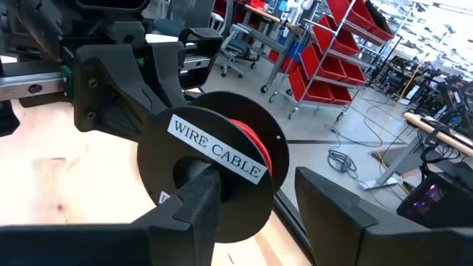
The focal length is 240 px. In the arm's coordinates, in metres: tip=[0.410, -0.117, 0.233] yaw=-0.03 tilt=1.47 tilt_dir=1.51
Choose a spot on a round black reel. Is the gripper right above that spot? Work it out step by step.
Round black reel: at (165, 152)
Going straight down, the gripper lands: below the picture
Gap right in the picture: about -0.044 m
Gap up in the picture: about 0.004 m
Picture right, in the arm's axes = (cos(yaw), sin(yaw)) = (cos(-0.03), sin(-0.03)) = (1.000, -0.030)
Picture up, in the arm's axes = (-sin(yaw), cos(yaw)) = (0.030, 1.000)
Move = gap right * picture right + gap up * picture up = -0.044 * (1.000, -0.030) + 0.004 * (0.030, 1.000) = (-0.044, 0.005) m
Target = tip + move = (0.410, -0.117) + (-0.044, 0.005) = (0.366, -0.112) m
Distance to move = sqrt((-0.044)^2 + 0.005^2) = 0.044 m
Lined up (within 0.02 m)? 0.044 >= 0.02, so no
